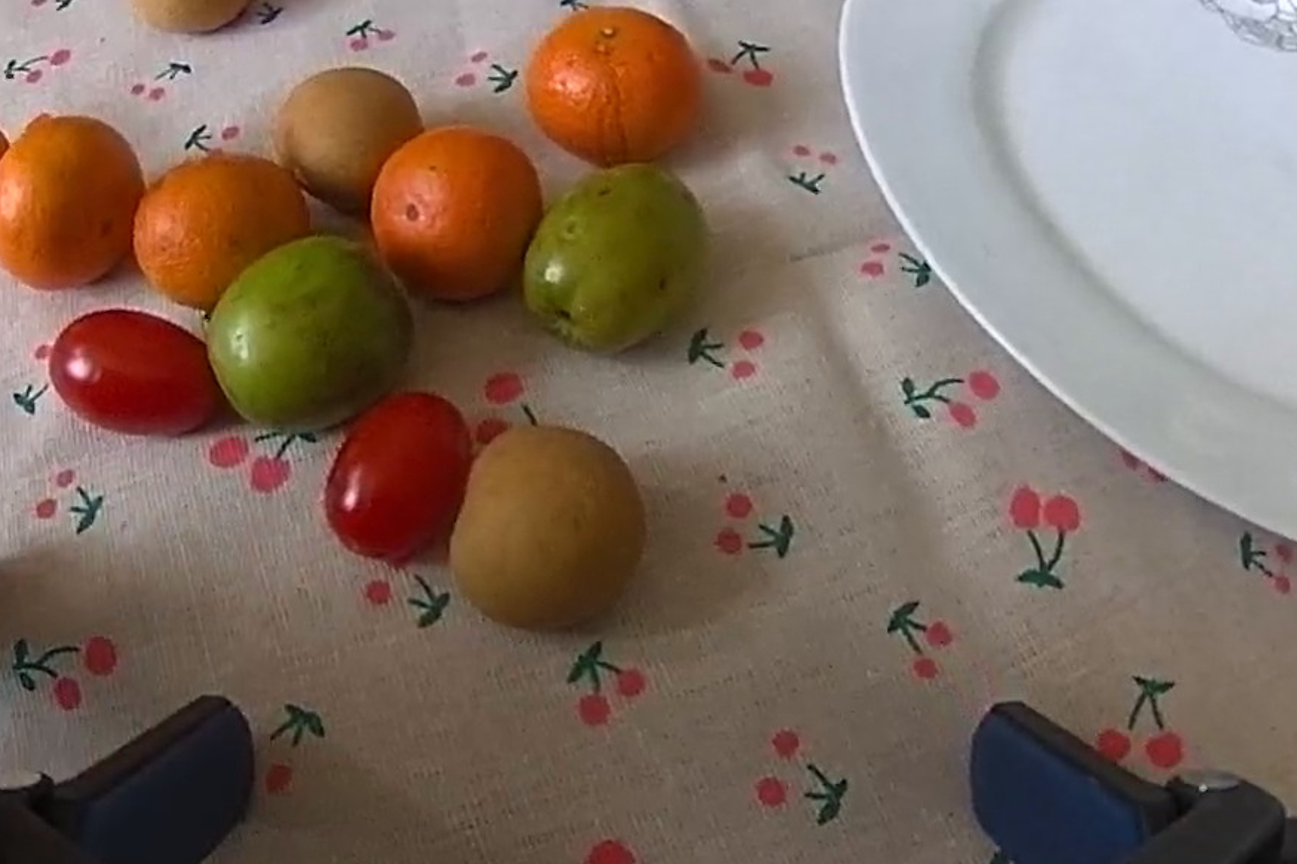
1. What width must the gripper clear to close on the brownish-yellow fruit @ (548, 535)? (in cm) Format: JSON
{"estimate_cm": 2.5}
2. At what distance from the camera does the brownish-yellow fruit @ (548, 535) appear? (in cm) Format: JSON
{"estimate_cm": 14.6}
3. distance from camera to the red tomatoe @ (399, 475)? (in cm) Format: JSON
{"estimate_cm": 15.7}
4. Depth to the white plate, please. (in cm) Format: JSON
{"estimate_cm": 20.6}
